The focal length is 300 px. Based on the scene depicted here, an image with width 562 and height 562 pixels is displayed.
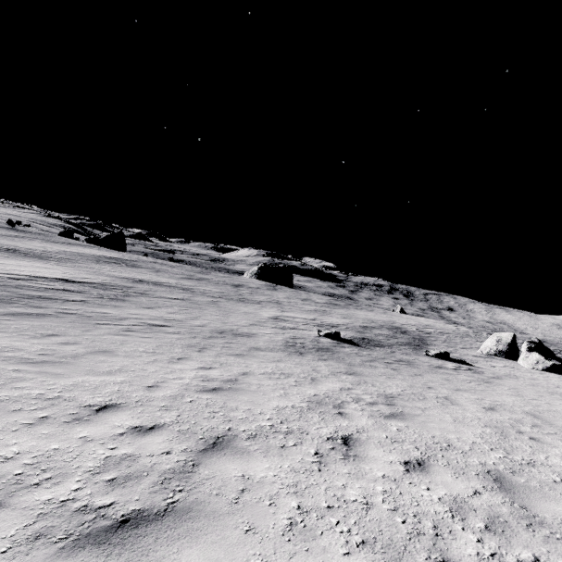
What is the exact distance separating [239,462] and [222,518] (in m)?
1.06

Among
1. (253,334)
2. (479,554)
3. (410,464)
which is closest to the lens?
(479,554)

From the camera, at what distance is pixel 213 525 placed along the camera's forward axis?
9.12 ft

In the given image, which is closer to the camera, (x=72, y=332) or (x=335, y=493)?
(x=335, y=493)

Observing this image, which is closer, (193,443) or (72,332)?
(193,443)

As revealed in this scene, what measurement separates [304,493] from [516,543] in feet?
7.16

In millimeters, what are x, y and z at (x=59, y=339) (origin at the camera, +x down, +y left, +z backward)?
(1800, 6710, -8872)

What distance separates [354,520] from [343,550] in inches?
18.0

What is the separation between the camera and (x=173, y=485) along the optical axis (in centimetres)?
329

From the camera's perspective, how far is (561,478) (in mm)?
4707

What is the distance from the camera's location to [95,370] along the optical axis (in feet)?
22.6

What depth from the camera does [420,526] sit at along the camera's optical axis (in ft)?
10.3

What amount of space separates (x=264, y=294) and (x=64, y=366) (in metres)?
36.1

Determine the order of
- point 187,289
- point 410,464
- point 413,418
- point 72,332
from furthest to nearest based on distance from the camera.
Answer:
point 187,289
point 72,332
point 413,418
point 410,464

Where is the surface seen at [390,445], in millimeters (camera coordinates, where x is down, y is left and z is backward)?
(2821, -1854, -5094)

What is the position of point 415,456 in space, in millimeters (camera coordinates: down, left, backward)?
(2830, -2143, -4798)

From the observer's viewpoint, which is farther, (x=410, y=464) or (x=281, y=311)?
(x=281, y=311)

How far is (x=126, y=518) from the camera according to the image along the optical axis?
274 cm

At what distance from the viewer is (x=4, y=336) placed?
8202 millimetres

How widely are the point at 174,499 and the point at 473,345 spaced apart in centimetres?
3277

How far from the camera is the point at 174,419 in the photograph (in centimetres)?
494

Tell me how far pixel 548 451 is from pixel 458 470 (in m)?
2.84

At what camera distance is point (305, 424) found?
552cm
